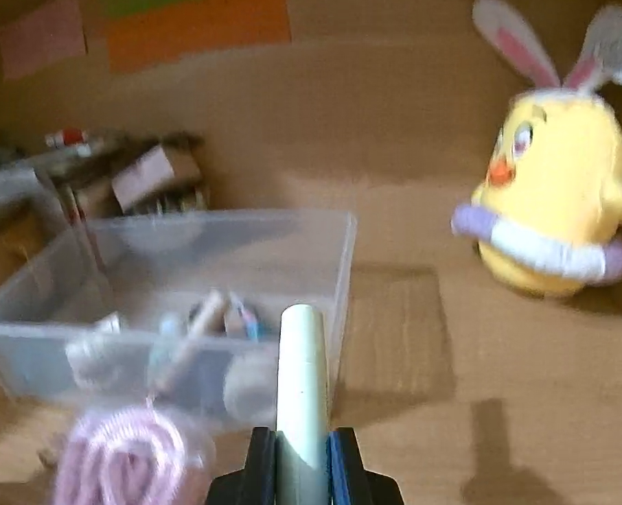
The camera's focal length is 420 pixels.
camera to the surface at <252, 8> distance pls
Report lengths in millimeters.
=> Roughly 387 mm from the viewpoint.
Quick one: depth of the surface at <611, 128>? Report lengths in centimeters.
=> The camera is 25.7 cm from the surface at <611, 128>.
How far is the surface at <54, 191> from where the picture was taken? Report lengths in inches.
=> The surface at <54, 191> sits about 14.5 in away.
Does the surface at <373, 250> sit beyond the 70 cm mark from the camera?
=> no
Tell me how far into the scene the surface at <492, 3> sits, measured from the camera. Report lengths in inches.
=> Its depth is about 12.9 in.
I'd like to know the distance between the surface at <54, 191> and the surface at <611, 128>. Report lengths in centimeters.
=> About 49.4 cm apart.
